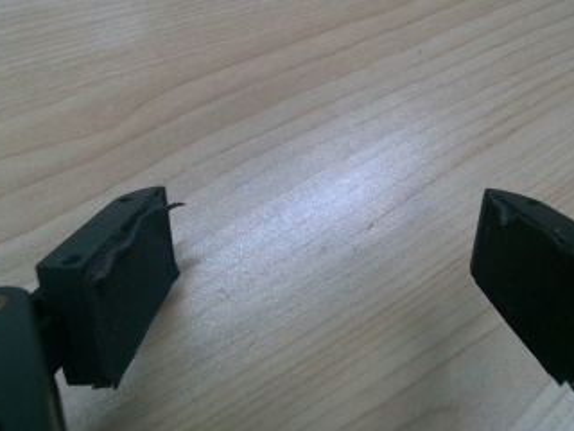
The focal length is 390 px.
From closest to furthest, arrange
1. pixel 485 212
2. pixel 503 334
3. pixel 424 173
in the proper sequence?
pixel 485 212
pixel 503 334
pixel 424 173

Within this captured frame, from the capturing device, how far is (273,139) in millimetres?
133

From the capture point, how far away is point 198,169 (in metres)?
0.125

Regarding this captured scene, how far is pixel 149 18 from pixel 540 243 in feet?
0.488

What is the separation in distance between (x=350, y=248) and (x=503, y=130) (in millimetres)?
83

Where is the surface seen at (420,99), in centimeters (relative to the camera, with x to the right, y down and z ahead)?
(5.2, -4.5, 14.9)

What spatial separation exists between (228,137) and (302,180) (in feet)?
0.094

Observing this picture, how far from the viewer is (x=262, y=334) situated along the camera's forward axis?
0.349 feet

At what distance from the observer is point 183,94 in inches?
5.35

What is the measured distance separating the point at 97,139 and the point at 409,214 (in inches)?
4.06

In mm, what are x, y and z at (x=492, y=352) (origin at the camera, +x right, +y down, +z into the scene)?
(60, 40, 112)

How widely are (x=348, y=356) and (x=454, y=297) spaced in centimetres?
3.9

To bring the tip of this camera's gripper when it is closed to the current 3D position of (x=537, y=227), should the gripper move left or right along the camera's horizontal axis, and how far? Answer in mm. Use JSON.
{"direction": "right", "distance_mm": 37}

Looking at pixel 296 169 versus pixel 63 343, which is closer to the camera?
pixel 63 343

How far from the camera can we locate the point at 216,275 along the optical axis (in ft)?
0.366

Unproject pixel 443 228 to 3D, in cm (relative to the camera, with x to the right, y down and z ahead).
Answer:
(5.2, 0.4, 12.7)

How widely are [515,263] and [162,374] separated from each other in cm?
8.9

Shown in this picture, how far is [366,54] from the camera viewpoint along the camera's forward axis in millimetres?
155

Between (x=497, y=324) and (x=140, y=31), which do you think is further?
(x=140, y=31)

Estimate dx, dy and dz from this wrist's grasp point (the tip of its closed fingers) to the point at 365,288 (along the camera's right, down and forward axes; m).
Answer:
(0.010, 0.020, 0.004)

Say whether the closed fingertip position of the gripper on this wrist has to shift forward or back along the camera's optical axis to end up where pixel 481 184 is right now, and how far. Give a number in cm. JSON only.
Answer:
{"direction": "forward", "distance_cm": 2.5}

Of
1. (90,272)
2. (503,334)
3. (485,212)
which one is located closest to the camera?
(90,272)

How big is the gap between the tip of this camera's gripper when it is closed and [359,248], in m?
0.015

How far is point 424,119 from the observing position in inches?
5.71

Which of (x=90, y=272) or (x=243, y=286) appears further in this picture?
(x=243, y=286)

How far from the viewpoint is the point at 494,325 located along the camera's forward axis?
0.115 metres

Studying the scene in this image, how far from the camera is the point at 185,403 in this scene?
0.098 m
